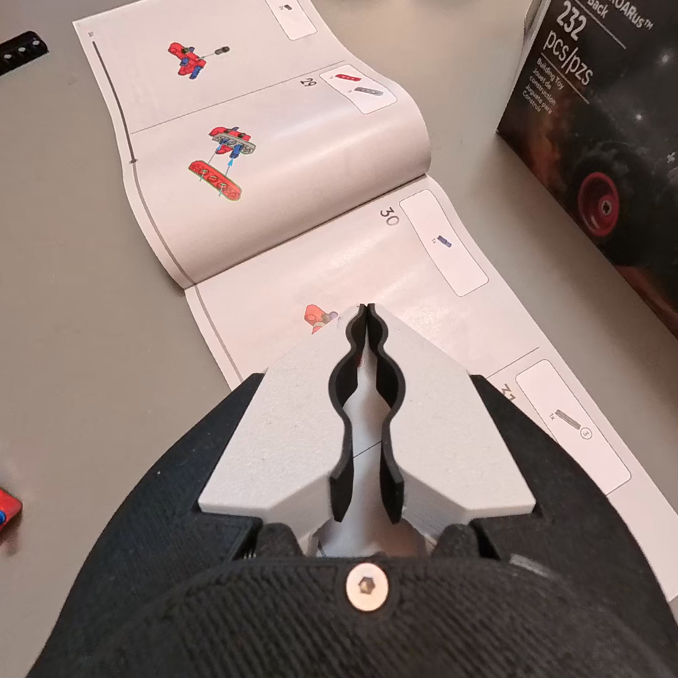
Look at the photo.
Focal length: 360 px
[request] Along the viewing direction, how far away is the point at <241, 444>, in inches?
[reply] approximately 3.0 in
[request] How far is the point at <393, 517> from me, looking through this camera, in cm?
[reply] approximately 12.5 cm
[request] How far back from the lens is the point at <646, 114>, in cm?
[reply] approximately 11.3 cm
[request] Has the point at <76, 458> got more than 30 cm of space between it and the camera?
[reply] no
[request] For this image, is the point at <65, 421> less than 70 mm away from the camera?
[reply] no
